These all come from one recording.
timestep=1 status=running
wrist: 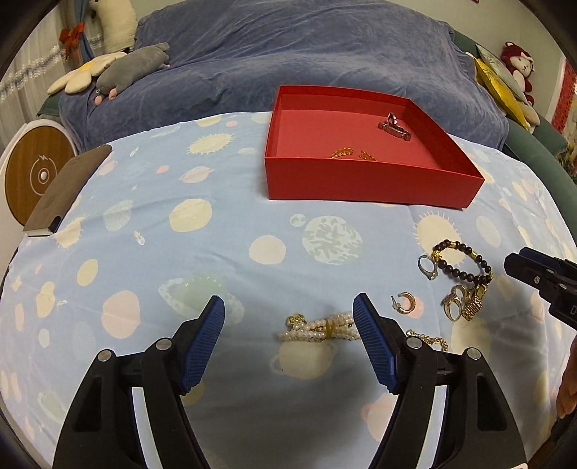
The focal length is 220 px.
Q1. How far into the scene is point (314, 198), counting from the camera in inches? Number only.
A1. 8.3

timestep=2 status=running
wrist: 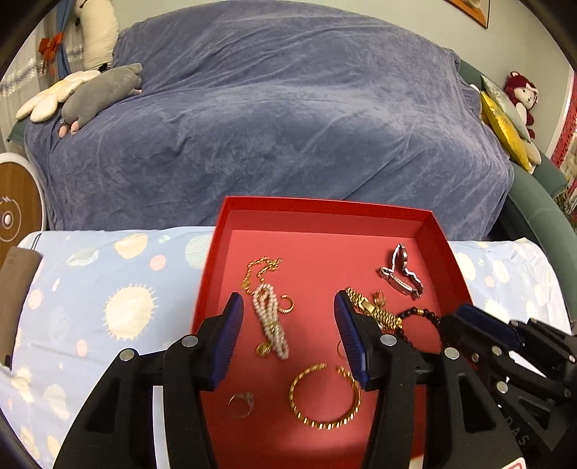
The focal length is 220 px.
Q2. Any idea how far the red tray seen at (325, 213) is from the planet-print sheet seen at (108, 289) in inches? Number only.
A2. 10.1

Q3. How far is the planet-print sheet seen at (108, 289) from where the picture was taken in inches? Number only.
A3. 7.2

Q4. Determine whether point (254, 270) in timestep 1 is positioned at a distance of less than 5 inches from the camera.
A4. No

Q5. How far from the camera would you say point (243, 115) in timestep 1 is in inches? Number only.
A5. 13.2

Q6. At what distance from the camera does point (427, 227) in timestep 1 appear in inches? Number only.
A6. 7.8

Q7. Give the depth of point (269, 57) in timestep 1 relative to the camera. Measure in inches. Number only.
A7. 26.7

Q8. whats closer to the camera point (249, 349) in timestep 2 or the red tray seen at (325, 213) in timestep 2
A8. point (249, 349) in timestep 2

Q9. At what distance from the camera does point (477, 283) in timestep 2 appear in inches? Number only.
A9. 9.1

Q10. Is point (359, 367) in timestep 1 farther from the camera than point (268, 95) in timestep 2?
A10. No

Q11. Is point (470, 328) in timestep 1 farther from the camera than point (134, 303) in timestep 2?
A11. No

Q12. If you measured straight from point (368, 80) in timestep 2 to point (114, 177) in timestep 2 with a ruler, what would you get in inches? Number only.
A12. 42.0

